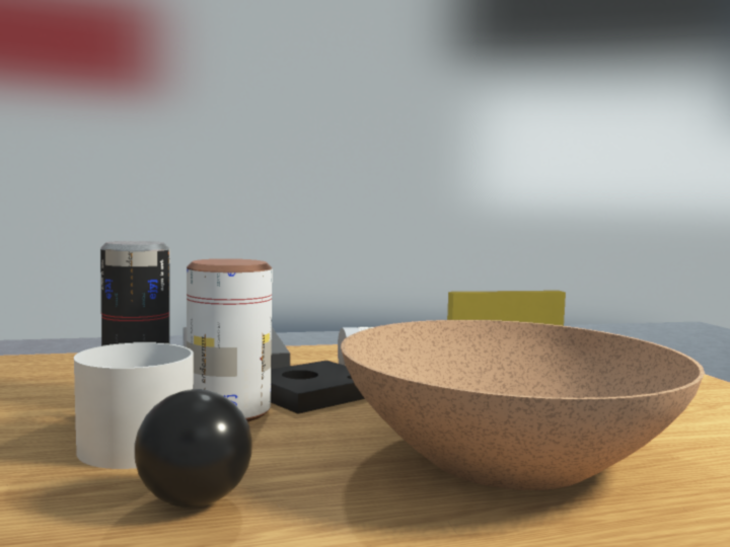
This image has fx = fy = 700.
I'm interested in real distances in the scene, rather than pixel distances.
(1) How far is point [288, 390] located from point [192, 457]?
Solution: approximately 0.21 m
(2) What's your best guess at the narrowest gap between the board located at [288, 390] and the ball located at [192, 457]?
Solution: approximately 0.14 m
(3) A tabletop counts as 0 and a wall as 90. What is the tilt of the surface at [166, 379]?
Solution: approximately 90 deg
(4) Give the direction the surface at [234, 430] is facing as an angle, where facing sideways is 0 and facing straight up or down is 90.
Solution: approximately 28 deg
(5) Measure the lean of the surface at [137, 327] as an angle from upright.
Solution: approximately 0 deg
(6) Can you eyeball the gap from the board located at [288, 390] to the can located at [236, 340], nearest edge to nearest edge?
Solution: approximately 0.01 m
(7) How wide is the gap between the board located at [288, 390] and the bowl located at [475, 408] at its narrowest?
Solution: approximately 0.07 m
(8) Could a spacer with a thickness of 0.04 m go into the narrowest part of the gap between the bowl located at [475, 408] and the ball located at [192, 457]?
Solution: yes
